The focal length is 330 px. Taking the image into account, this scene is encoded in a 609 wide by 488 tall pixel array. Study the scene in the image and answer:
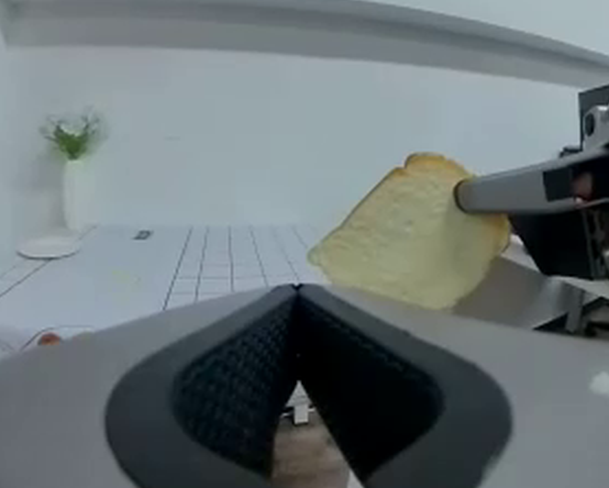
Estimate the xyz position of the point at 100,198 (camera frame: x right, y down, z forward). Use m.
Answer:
(-0.625, -0.105, 0.928)

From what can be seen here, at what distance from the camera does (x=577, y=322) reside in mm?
1446

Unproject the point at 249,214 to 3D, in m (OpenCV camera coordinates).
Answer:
(-0.172, -0.088, 1.039)

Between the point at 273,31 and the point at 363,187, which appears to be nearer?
the point at 273,31

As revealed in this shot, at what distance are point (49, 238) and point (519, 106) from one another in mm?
1721

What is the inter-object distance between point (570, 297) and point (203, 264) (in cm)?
171.2

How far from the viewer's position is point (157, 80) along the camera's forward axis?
0.85 metres

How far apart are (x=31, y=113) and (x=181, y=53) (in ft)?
1.70

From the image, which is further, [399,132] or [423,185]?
[399,132]

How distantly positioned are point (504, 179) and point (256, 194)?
0.88 metres

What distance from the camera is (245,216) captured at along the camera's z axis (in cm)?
103.9

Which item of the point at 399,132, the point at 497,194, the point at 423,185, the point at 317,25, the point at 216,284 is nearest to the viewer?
the point at 497,194

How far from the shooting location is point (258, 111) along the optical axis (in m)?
0.94

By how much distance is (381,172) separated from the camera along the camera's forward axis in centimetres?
108.9

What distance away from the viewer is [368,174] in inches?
42.56

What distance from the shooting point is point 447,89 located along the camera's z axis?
1.05 meters

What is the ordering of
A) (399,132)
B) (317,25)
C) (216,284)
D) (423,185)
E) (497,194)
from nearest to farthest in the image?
(497,194) < (423,185) < (216,284) < (317,25) < (399,132)

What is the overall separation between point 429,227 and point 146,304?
19.90 inches

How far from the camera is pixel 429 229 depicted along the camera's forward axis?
9.02 inches

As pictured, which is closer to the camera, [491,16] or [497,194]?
[497,194]

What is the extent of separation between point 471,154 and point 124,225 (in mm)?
1234

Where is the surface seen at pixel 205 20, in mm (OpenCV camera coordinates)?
(-308, -651, 813)

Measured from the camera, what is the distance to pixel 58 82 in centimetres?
78.3
